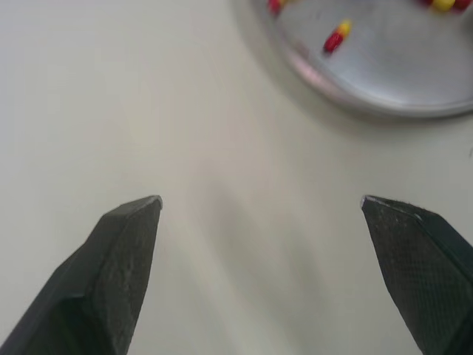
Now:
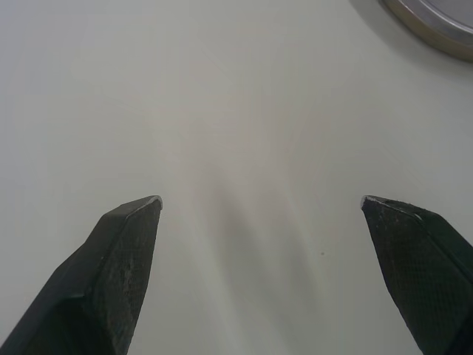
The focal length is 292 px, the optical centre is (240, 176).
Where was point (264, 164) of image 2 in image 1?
[199, 256]
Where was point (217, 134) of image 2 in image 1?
hidden
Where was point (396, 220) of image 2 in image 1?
on the gripper
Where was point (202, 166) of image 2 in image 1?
hidden
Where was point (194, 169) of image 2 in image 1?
hidden
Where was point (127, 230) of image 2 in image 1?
on the gripper
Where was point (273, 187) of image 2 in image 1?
[212, 280]
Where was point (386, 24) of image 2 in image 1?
[303, 87]
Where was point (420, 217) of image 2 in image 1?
on the gripper
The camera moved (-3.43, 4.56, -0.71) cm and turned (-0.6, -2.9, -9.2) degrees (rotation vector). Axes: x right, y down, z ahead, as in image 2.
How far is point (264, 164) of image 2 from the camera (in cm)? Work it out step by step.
Same point in image 1: (199, 256)
Lens distortion: small
With the camera's turn undone = (199, 256) rotated by (0.6, 2.9, 9.2) degrees = (202, 246)
Parallax in y = 246 − 164 = 82 px
Pixels from centre = 246 − 176 = 70 px
Depth = (focal length × move down − pixels from centre × move ahead) ÷ parallax = (292 × 4.56 − 70 × (-0.71)) ÷ 82 = (1331.52 − (-49.7)) ÷ 82 = 1381.22 ÷ 82 = 16.8 cm
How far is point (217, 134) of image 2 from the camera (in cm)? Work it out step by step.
Same point in image 1: hidden, so can't triangulate
Depth ≈ 17.5 cm
